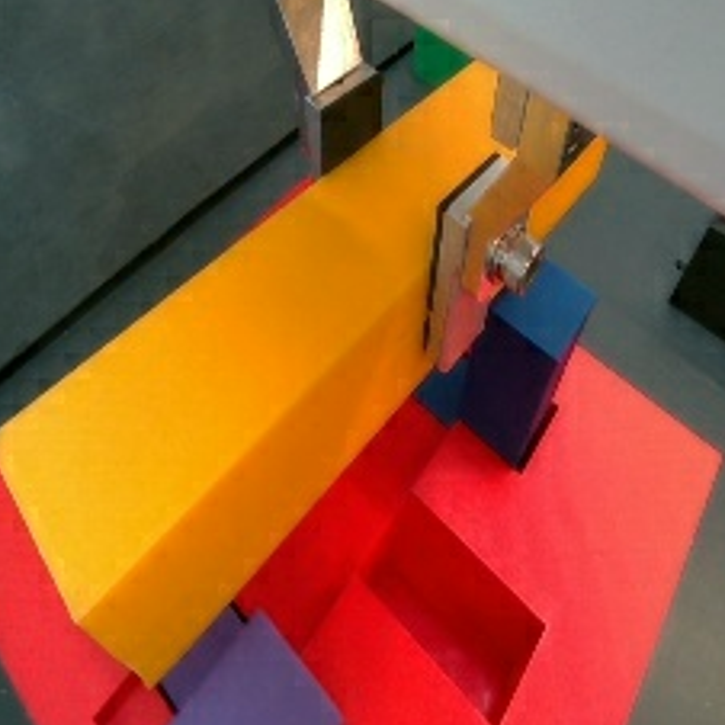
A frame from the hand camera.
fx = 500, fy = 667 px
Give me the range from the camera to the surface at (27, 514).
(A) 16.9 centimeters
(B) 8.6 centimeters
B
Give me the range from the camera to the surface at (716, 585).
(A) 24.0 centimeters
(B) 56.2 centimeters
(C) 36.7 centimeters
A
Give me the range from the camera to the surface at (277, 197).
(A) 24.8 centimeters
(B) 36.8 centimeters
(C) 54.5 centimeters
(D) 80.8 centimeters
B
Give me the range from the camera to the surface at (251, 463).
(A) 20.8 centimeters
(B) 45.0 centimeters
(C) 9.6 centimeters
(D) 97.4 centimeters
C
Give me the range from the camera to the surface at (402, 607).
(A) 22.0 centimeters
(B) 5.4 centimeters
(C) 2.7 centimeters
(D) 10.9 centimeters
A
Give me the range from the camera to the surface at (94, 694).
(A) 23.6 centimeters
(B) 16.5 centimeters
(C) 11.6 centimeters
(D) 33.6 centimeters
B
